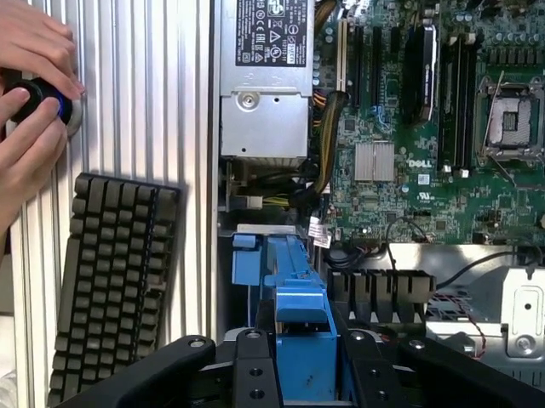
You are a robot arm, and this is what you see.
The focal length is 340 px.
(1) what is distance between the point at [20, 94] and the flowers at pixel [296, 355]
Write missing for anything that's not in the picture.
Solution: missing
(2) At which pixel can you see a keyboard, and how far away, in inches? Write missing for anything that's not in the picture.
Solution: [115, 280], 15.4 inches
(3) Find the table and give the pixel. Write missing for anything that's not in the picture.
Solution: [127, 85]
